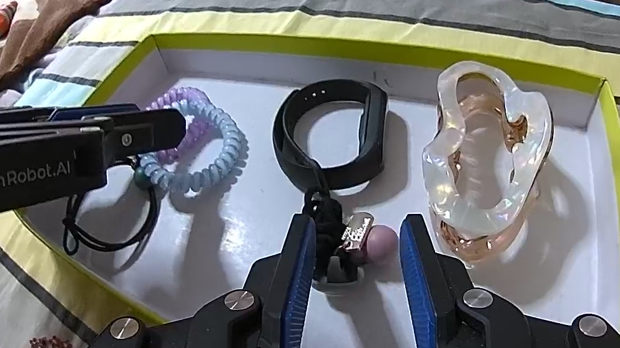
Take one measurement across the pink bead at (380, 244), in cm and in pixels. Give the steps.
True size ~ 1.4 cm
Opposite edges: (379, 263), (383, 225)
Size in the image = sqrt((383 - 379)**2 + (263 - 225)**2) = 38 px
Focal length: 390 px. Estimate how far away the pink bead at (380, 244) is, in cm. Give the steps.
Depth = focal length * true size / size in the image = 390 * 1.4 / 38 = 14.4 cm
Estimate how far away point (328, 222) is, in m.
0.142
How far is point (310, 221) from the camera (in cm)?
11.4
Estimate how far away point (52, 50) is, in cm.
45.4
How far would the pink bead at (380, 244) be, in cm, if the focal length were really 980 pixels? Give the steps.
Depth = focal length * true size / size in the image = 980 * 1.4 / 38 = 36.1 cm
